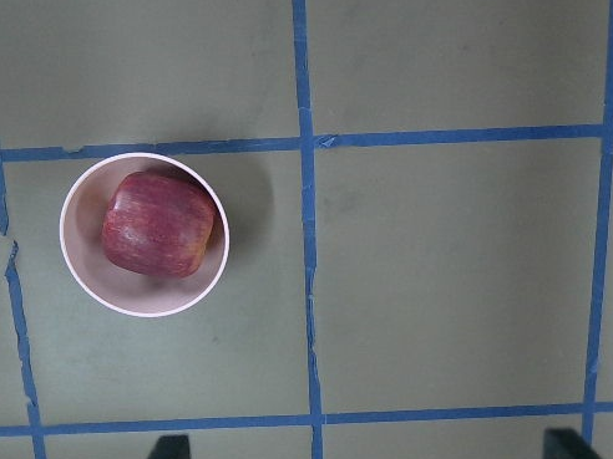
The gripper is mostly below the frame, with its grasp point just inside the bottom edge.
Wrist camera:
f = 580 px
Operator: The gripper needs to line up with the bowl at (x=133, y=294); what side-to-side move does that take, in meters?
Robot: 0.154 m left to line up with the bowl at (x=133, y=294).
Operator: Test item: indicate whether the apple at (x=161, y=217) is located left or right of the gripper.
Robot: That's left.
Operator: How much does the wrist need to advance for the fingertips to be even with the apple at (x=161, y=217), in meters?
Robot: Estimated 0.243 m.
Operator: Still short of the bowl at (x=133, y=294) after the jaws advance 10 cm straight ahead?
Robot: Yes
